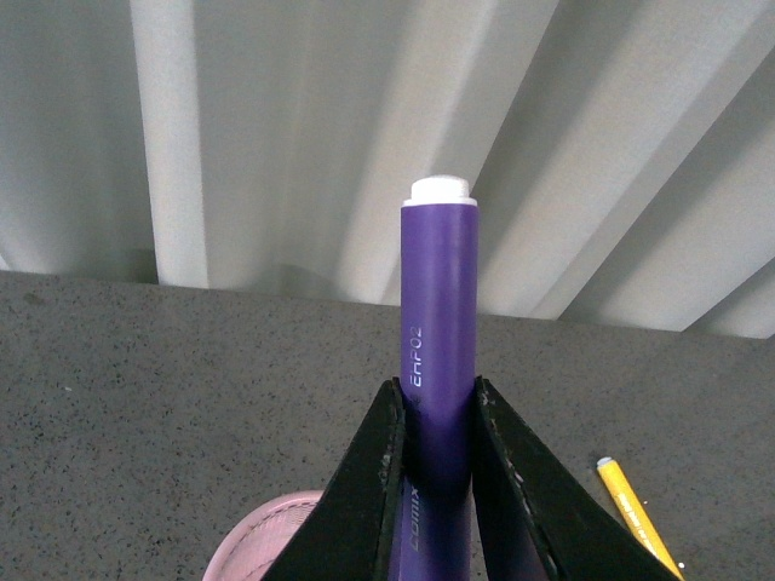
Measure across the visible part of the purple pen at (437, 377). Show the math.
Physical size ≈ 1.4 cm
Endpoints: (401, 377), (474, 379)
Apparent size = √((474 − 401)² + (379 − 377)²) = 73 px
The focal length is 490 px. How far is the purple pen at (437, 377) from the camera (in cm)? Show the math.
Distance = focal length × physical size / apparent size = 490 × 1.4 / 73 = 9.4 cm
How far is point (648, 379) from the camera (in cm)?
48.8
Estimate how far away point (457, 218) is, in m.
0.090
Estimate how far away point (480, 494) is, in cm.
9.4
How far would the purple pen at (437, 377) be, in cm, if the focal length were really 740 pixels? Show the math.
Distance = focal length × physical size / apparent size = 740 × 1.4 / 73 = 14.2 cm
